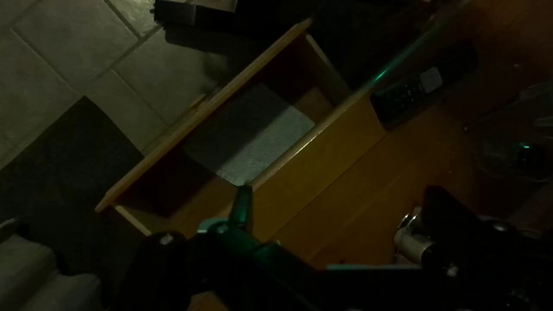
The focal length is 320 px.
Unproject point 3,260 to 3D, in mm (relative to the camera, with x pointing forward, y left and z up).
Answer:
(1086, 939, -354)

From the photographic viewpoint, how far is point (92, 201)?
1273 millimetres

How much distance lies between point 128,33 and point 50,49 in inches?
11.27

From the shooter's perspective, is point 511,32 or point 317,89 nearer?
point 511,32

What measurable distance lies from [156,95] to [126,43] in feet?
0.719

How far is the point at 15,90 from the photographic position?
3.876 ft

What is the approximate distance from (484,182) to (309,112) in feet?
1.267

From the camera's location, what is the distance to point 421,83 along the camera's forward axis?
0.503 metres

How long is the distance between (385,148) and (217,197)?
395 mm

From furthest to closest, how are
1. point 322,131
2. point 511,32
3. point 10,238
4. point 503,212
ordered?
point 10,238 > point 503,212 > point 511,32 > point 322,131

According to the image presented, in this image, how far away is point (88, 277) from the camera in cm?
124.3

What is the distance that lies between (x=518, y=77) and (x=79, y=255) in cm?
154.0

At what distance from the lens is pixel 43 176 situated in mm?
1231

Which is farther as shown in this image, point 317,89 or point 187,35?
point 187,35

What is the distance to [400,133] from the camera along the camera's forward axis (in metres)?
0.546

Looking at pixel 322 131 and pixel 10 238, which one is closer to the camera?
pixel 322 131

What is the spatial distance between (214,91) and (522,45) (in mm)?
1005

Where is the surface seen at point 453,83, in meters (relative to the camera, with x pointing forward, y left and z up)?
(0.522, -0.289, 0.122)

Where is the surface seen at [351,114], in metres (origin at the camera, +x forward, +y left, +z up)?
(0.519, -0.120, 0.070)

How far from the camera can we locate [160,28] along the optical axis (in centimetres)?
122.4

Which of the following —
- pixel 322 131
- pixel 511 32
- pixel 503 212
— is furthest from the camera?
pixel 503 212

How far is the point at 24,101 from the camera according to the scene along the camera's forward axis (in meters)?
1.191

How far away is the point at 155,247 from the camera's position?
0.103 meters
